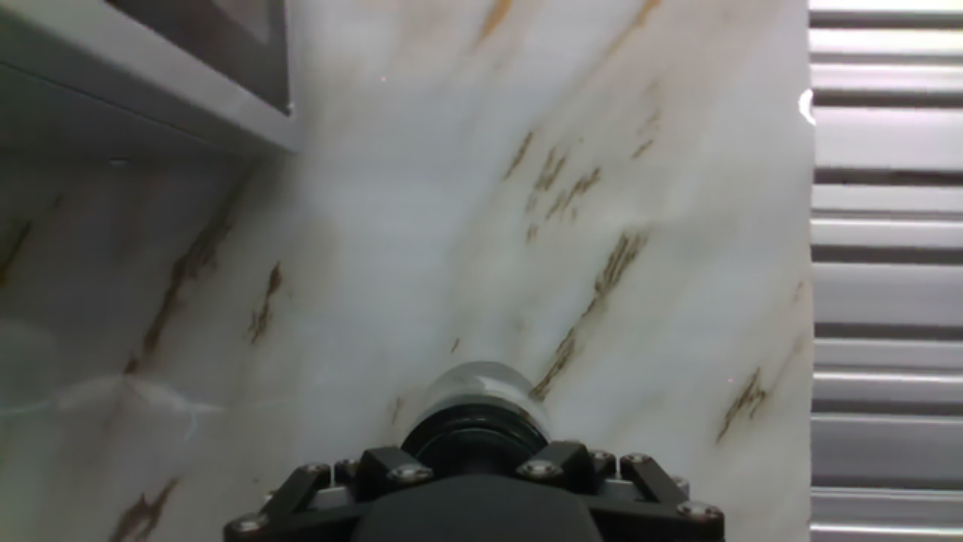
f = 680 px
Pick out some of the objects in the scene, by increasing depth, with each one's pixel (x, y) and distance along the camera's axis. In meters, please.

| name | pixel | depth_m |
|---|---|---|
| gray metal box | [106, 79] | 0.188 |
| silver slatted metal rack | [888, 74] | 0.348 |

